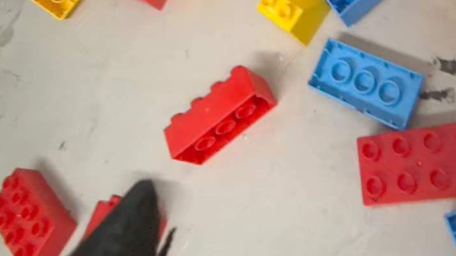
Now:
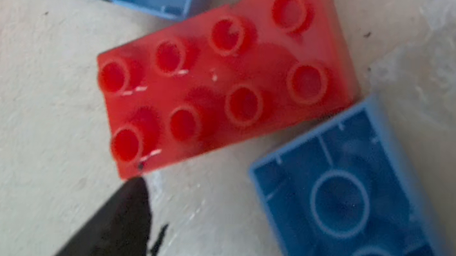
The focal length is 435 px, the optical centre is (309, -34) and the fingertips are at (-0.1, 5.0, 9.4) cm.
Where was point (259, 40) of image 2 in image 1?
[446, 148]
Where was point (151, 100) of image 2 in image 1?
[387, 166]
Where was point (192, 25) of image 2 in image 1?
[411, 133]
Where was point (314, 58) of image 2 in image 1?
out of view
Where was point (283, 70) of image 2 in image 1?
out of view
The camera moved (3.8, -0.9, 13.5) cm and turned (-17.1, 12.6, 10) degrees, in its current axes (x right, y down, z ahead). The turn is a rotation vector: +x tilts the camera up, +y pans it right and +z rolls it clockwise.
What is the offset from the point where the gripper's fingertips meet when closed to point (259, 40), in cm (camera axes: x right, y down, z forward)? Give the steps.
Same point in image 1: (446, 148)
Lens distortion: small
With the camera's turn undone = (446, 148) rotated by (17.1, -12.6, -10) degrees = (356, -11)
Parallax in x = 356 − 259 = 97 px
Pixels from centre = 356 − 309 = 47 px
Depth = (focal length × move right − pixels from centre × move ahead) / parallax = (435 × 3.8 − 47 × 13.5) / 97 = (1653 − 634.5) / 97 = 1018.5 / 97 = 10.5 cm
Right of the camera = (x − centre x) × depth / focal length = (259 − 309) × 10.5 / 435 = -1.2 cm
Down from the camera = (y − centre y) × depth / focal length = (40 − (-34)) × 10.5 / 435 = 1.8 cm
From the fingertips = (right, down, depth) − fingertips = (-1.2, 1.8, 10.5) − (-0.1, 5.0, 9.4) = (-1.1, -3.2, 1.1) cm
Between the fingers? no
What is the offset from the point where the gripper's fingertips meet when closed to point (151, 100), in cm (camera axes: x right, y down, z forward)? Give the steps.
Same point in image 1: (387, 166)
Lens distortion: small
With the camera's turn undone = (387, 166) rotated by (17.1, -12.6, -10) degrees = (307, 15)
Parallax in x = 307 − 151 = 156 px
Pixels from centre = 307 − 309 = -2 px
Depth = (focal length × move right − pixels from centre × move ahead) / parallax = (435 × 3.8 − (-2) × 13.5) / 156 = (1653 − (-27)) / 156 = 1680 / 156 = 10.8 cm
Right of the camera ≈ -3.9 cm
Down from the camera ≈ 3.1 cm
From the fingertips = (right, down, depth) − fingertips = (-3.9, 3.1, 10.8) − (-0.1, 5.0, 9.4) = (-3.8, -1.9, 1.4) cm
Between the fingers? no
